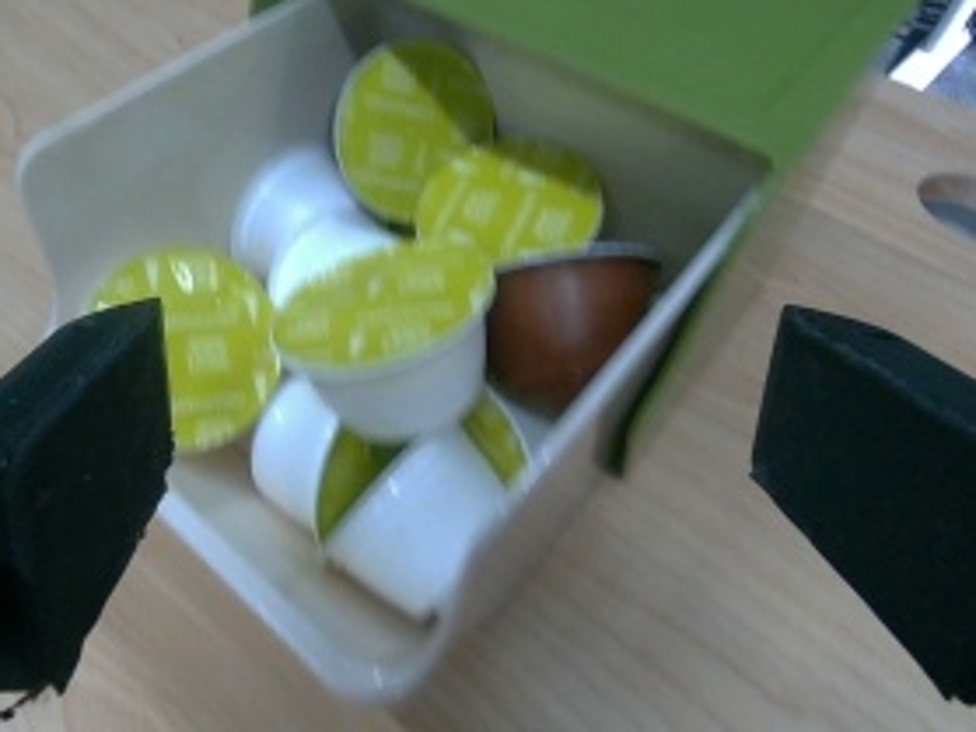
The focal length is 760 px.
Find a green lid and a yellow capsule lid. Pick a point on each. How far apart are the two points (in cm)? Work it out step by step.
Green lid: pixel (725, 8), depth ≈ 20.2 cm
Yellow capsule lid: pixel (215, 302), depth ≈ 20.3 cm
Offset across the image ≈ 15.7 cm
Depth offset = 20.3 − 20.2 = 0.1 cm
Straight-line distance = √(offset across the image² + depth offset²) = √(15.7² + 0.1²) = 15.7 cm
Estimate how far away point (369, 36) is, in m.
0.24
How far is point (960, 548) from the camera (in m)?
0.06
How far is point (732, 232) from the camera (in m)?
0.15
